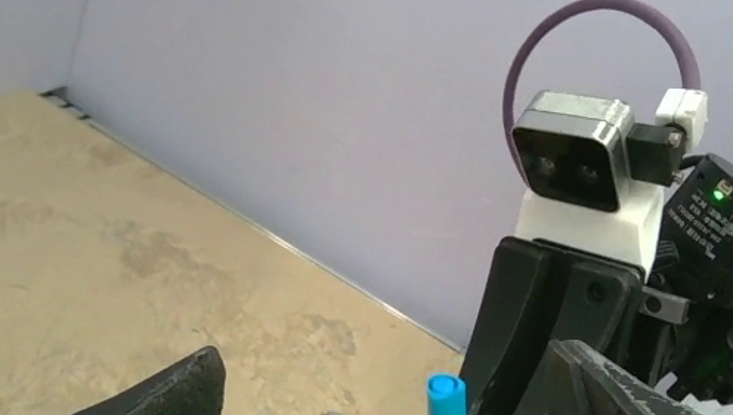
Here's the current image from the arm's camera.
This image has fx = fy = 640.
Pixel (28, 124) appears at a camera distance of 80 cm.
Measured from the camera, pixel (583, 155) is 23 cm away.
Between pixel (637, 238) and pixel (311, 378), the one closer to the camera is pixel (637, 238).
